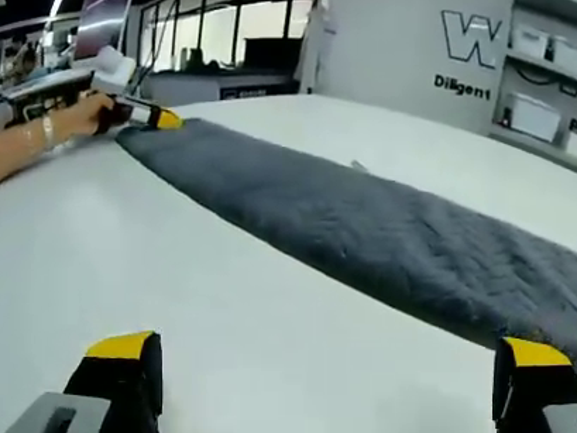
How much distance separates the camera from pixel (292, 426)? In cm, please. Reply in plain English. Along the camera's viewing axis, pixel (292, 426) is 10.5 centimeters out.
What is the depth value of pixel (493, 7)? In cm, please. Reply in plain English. The range from the camera to pixel (493, 7) is 159.8 centimeters.
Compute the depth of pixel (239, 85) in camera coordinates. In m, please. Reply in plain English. Seen from the camera, pixel (239, 85) lies at a depth of 2.309 meters.
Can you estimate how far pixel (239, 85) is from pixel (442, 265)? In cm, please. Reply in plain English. The estimated distance from pixel (239, 85) to pixel (442, 265) is 245.5 centimeters.
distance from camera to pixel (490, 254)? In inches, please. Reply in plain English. From where the picture was taken, pixel (490, 254) is about 8.2 inches away.
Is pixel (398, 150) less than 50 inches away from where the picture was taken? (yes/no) Yes.
